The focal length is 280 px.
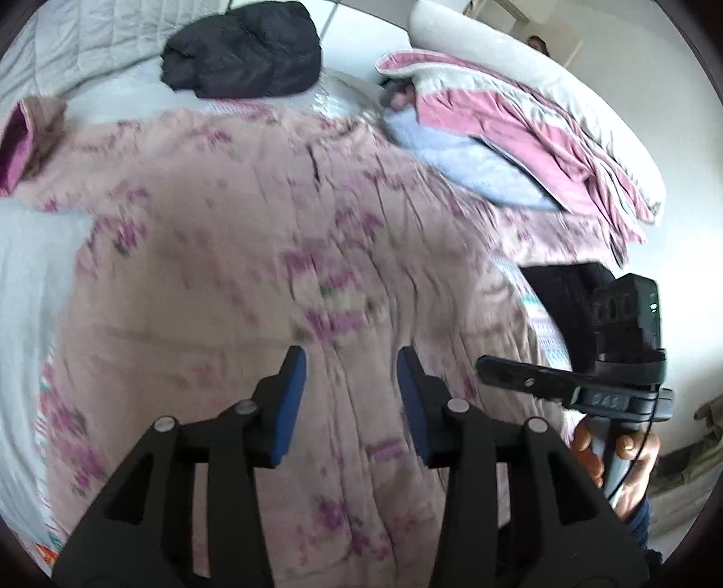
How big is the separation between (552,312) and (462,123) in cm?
42.4

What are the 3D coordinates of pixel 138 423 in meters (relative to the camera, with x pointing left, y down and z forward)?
(0.130, 0.084, 0.116)

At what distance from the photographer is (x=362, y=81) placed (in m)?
1.114

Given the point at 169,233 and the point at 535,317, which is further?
the point at 535,317

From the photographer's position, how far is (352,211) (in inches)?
12.94

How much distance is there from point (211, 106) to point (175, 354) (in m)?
0.505

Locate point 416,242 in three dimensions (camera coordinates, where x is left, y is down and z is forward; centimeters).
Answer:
(-8.0, -5.3, 33.5)

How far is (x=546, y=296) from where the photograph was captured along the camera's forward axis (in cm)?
46.6

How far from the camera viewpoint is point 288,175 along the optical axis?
0.322 m

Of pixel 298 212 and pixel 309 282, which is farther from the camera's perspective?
pixel 298 212

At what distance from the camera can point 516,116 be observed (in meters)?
0.419

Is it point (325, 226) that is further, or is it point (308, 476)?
point (325, 226)

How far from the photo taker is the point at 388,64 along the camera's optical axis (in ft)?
1.545

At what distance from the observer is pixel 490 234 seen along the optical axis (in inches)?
16.09

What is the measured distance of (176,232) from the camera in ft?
0.656

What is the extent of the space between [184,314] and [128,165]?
194mm

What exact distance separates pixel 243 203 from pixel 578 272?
617 millimetres

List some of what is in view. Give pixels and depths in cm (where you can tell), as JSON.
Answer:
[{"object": "black puffy jacket", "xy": [244, 50]}, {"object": "pale blue cloth", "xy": [470, 168], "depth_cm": 53.6}, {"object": "large garment", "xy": [253, 253], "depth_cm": 22.9}, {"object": "pink-and-cream striped quilt", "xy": [520, 122], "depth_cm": 42.8}]
